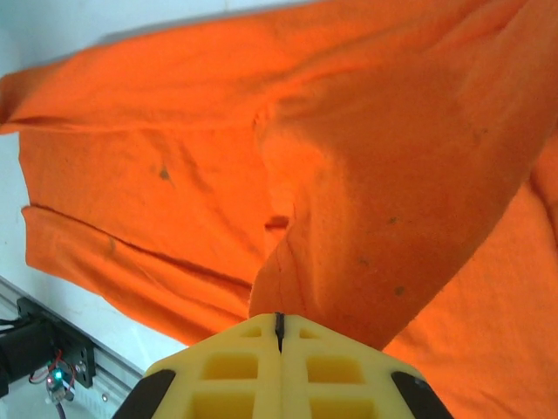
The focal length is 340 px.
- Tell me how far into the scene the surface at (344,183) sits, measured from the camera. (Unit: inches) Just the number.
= 5.9
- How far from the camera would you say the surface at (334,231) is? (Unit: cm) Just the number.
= 14.2
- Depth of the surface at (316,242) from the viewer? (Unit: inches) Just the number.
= 5.7
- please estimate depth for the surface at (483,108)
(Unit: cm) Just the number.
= 14.2
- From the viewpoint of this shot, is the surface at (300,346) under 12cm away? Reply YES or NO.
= YES
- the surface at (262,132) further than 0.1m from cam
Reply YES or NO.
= YES
